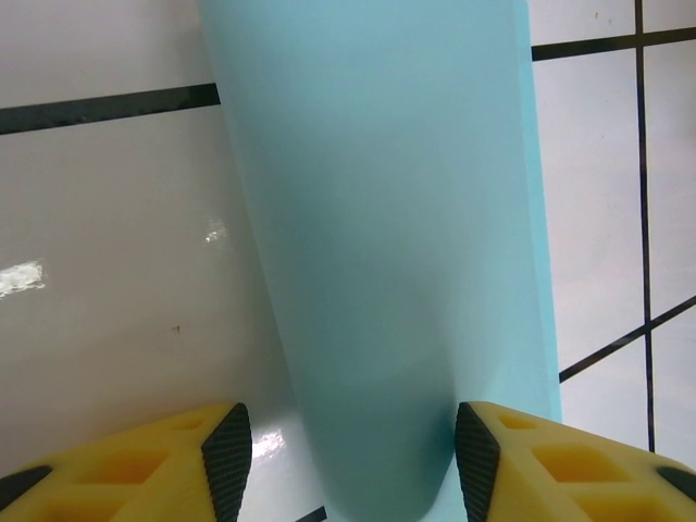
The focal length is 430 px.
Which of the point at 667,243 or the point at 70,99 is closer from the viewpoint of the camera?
the point at 70,99

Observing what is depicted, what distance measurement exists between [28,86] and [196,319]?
0.049 m

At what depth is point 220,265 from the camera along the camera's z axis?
0.088 metres

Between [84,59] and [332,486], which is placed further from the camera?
[332,486]

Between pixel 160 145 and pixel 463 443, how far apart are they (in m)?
0.083

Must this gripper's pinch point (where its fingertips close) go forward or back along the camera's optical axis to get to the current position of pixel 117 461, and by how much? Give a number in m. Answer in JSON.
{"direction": "back", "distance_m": 0.025}

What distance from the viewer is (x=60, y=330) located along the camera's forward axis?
0.251 ft

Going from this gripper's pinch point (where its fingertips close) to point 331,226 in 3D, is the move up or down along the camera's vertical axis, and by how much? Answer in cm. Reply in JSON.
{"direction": "up", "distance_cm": 4.2}

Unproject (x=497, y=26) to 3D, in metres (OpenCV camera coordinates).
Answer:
(0.039, -0.061, 0.110)

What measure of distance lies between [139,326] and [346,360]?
1.76 inches

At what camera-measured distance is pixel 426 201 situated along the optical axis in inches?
4.11

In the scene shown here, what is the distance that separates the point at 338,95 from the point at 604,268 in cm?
10.9

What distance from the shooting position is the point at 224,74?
0.271 feet

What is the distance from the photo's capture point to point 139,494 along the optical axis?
57 millimetres

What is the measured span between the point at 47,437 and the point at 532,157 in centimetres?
13.2

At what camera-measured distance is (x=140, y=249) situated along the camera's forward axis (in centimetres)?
8.1

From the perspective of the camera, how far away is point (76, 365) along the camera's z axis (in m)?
0.078

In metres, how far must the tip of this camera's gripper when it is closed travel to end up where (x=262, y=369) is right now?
0.023

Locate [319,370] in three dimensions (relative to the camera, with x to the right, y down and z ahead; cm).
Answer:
(-0.6, 2.4, 9.9)

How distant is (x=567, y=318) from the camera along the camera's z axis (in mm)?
138

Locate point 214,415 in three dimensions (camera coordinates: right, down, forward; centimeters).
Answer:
(-2.5, 2.9, 8.1)

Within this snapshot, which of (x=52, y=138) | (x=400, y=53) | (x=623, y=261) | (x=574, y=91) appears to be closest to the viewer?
(x=52, y=138)

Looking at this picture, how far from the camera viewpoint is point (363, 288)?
0.099 metres

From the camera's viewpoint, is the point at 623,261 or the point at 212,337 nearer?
the point at 212,337

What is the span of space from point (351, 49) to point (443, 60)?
0.025 meters

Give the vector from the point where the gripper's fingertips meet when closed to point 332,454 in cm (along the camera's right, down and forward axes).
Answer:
(-0.5, 1.2, 1.0)

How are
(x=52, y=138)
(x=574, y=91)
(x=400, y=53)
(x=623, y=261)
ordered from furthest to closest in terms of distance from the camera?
(x=623, y=261) → (x=574, y=91) → (x=400, y=53) → (x=52, y=138)
